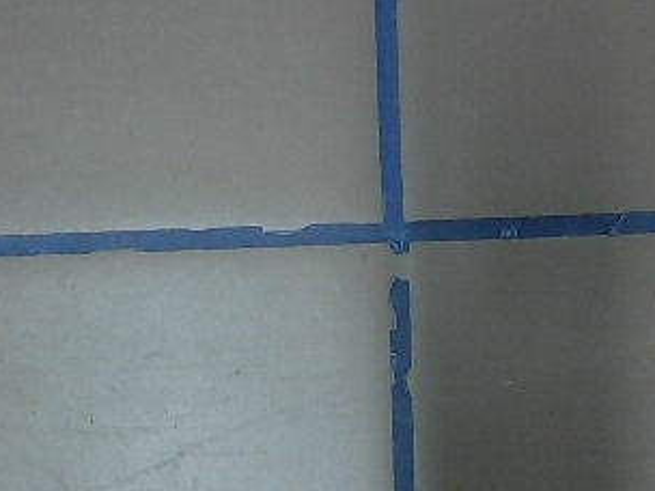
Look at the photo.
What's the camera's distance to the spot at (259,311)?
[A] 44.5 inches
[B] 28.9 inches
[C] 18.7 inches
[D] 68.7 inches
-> C
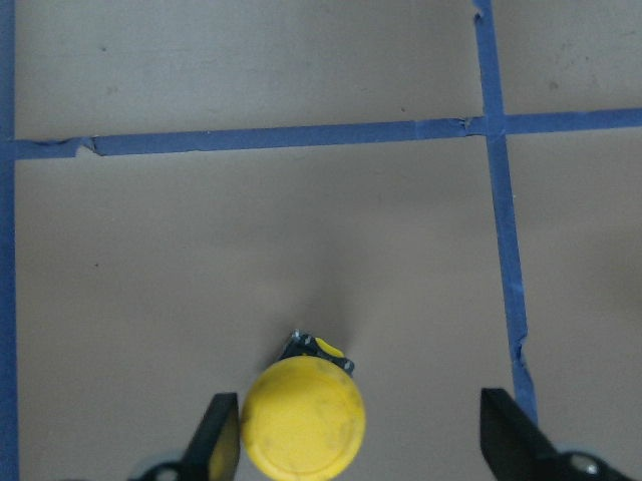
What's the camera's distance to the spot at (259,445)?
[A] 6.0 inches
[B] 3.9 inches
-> A
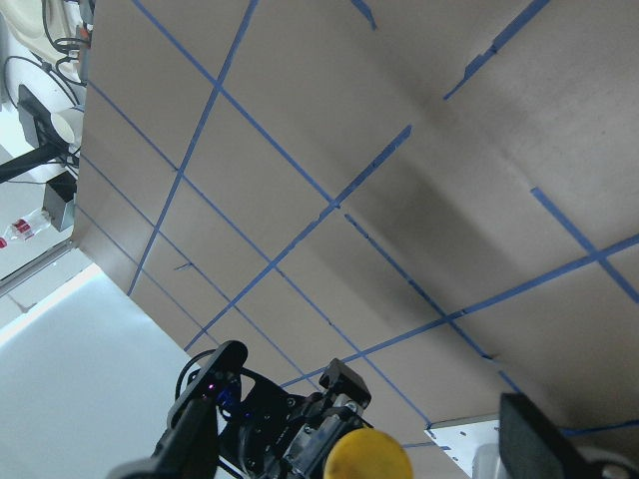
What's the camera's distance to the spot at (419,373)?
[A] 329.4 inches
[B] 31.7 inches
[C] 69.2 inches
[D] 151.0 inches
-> B
